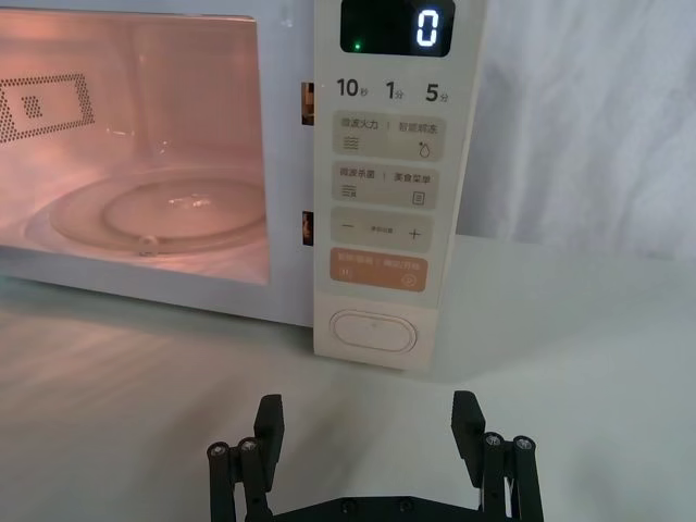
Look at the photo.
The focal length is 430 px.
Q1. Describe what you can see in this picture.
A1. A white microwave stands on a pale surface with its door open, and a warm pinkish light fills the inside, where a round turntable can be seen. Its control panel has Chinese labels, several buttons and a lit display. A black two-jaw gripper reaches in from the bottom, and there is a pale, wrinkled backdrop on the right.

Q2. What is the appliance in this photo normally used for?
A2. Heating or cooking food.

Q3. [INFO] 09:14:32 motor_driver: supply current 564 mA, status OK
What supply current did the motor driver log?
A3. The motor driver logged a supply current of 564 mA.

Q4. Work out how far the spot at (114,36) is from the camera's viewpoint.
A4. 484 millimeters.

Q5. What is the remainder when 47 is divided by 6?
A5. The remainder is 5, because 6 times 7 is 42.

Q6. Please tell me the depth of the button at pixel (372,332) as seen from the camera.
A6. 281 millimeters.

Q7. The spot at (187,473) and the spot at (556,158): which is further from the camera?
A7. The spot at (556,158).

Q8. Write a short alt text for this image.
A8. A black robot gripper in front of an open white microwave with a lit interior.

